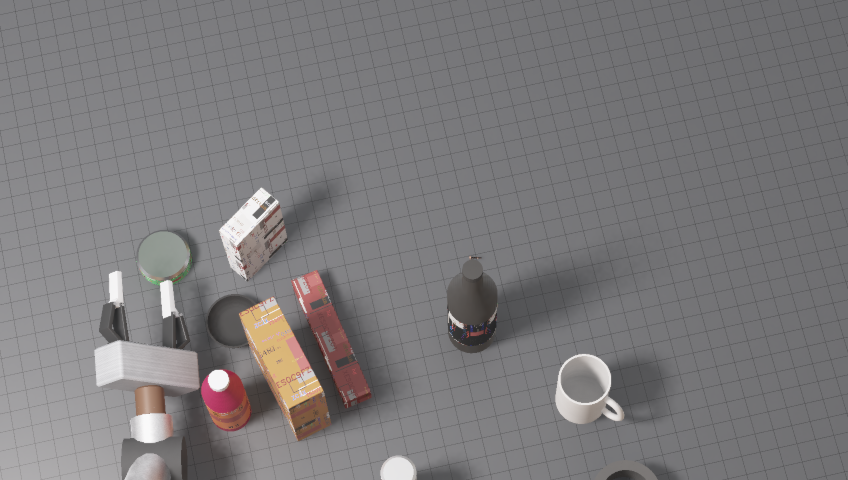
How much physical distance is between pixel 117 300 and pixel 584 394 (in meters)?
0.735

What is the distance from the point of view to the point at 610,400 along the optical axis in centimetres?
329.8

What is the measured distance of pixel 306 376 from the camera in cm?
321.4

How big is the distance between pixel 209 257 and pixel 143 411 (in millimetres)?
342

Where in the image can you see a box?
(331,339)

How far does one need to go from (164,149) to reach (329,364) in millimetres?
466

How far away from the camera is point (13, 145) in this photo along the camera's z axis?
355.8cm

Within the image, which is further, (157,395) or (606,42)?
(606,42)

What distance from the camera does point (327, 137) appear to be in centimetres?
355.3

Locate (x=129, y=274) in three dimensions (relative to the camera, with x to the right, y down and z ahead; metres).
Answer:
(-0.469, 0.055, 3.482)

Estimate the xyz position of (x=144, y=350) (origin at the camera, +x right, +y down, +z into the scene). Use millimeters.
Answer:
(-415, 164, 3247)

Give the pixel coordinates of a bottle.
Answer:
(226,400)

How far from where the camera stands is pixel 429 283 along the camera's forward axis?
346.8cm

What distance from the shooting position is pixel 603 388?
3391 mm

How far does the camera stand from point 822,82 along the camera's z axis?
357.0cm

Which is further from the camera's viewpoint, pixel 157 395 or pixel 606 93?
pixel 606 93

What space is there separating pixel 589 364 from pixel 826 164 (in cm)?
53.4

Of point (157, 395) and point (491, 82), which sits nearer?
point (157, 395)

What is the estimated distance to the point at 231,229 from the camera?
10.878 ft
